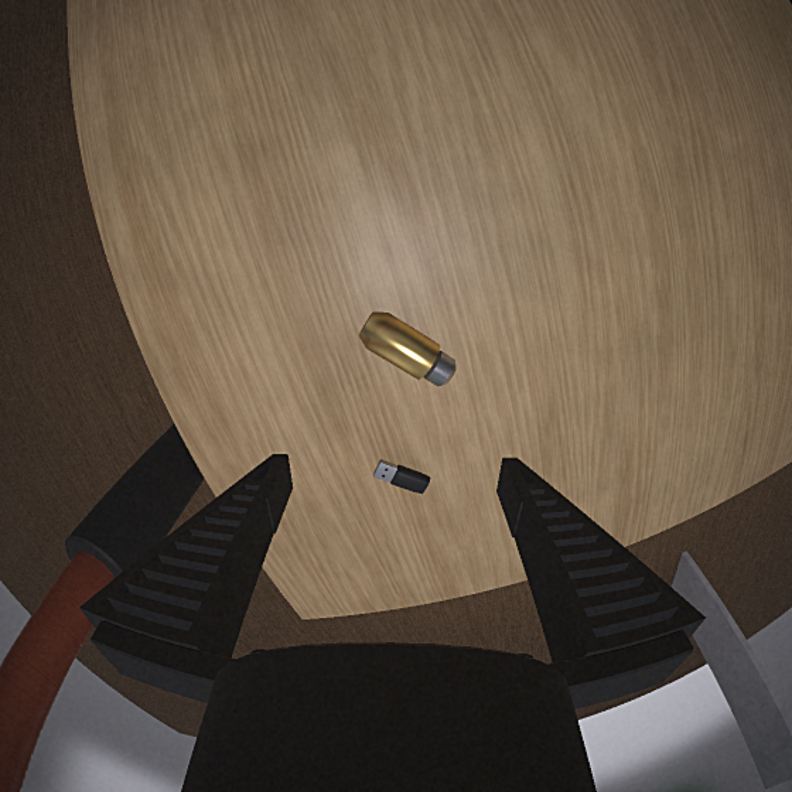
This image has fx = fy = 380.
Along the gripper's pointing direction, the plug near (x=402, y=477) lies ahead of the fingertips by 9.9 centimetres.
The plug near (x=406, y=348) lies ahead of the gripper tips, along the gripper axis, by 8.5 centimetres.
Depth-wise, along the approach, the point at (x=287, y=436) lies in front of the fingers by 10.7 centimetres.
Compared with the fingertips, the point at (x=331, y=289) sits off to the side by 3.5 centimetres left.
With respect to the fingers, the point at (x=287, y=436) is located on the left.
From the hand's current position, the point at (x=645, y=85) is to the right.
